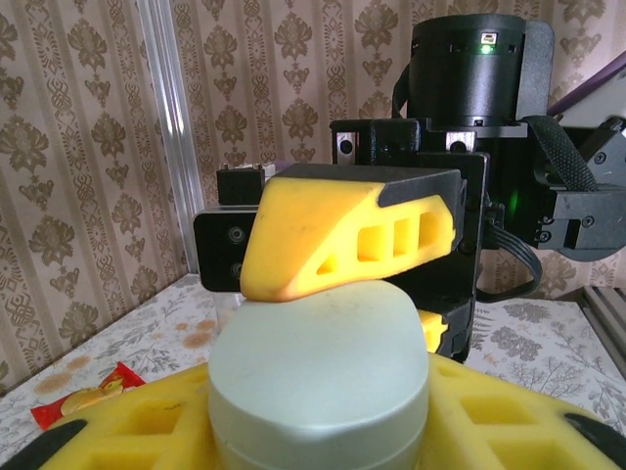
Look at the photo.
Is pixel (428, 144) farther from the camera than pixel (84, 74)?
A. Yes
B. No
B. No
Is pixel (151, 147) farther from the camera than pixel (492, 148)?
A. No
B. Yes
B. Yes
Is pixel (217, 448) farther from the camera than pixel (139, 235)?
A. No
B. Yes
A. No
